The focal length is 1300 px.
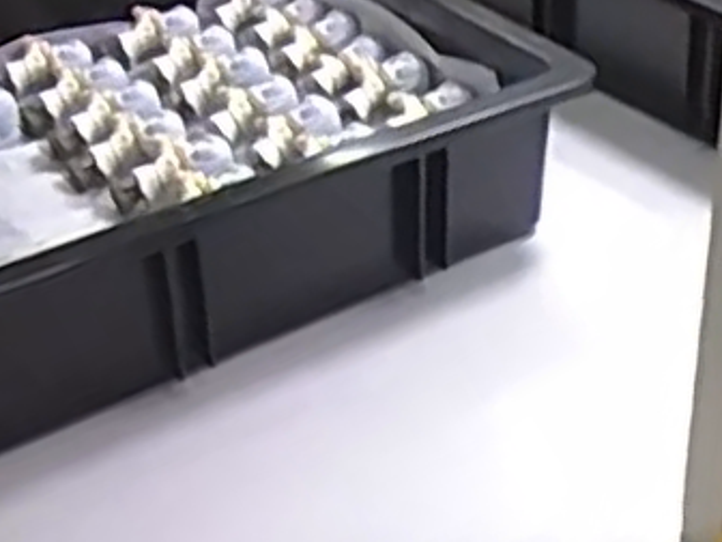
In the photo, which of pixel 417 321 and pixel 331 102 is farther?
pixel 331 102

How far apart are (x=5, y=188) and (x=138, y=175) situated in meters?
0.079

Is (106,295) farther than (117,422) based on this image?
No

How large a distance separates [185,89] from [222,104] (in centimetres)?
3.1

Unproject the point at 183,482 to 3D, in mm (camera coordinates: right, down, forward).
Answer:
(-72, 86, 533)

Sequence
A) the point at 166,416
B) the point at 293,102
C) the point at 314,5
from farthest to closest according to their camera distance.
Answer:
1. the point at 314,5
2. the point at 293,102
3. the point at 166,416

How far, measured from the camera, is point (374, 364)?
0.592 meters

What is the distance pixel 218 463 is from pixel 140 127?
0.688 feet

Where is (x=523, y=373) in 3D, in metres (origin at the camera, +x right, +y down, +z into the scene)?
(0.072, 0.045, 0.588)

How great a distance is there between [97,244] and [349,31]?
0.285 meters

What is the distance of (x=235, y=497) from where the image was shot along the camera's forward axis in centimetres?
52.1

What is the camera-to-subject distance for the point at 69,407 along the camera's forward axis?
56.1cm

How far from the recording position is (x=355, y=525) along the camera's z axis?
0.509 metres

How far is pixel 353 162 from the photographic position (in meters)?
0.563

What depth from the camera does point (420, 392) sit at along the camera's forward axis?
57.5 cm

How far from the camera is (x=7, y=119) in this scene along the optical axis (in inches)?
27.73

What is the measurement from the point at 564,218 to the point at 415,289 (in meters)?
0.101

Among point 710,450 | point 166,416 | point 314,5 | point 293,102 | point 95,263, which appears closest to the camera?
point 710,450

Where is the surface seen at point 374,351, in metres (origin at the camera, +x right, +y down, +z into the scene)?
(0.006, 0.037, 0.599)

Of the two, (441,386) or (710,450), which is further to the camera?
(441,386)

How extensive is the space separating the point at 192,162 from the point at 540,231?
18.1cm

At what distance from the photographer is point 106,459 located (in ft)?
1.820

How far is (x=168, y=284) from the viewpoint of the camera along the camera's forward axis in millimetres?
542
